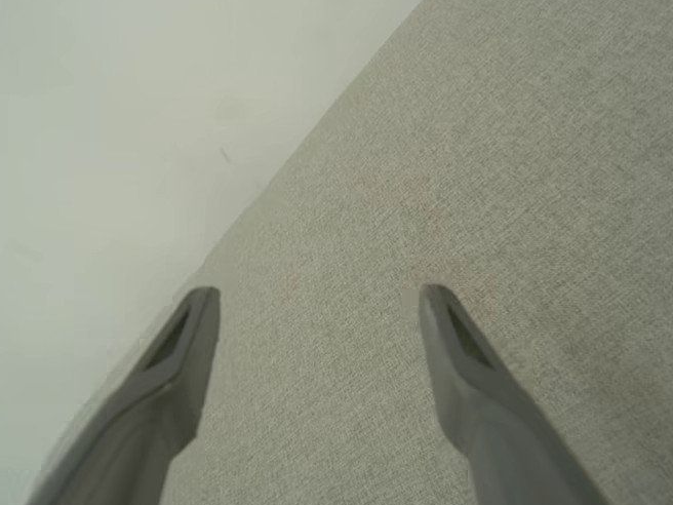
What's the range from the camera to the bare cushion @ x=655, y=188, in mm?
154mm

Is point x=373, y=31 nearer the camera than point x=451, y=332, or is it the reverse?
Point x=451, y=332

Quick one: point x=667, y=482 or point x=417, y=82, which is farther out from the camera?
Point x=417, y=82

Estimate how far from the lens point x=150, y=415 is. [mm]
79mm

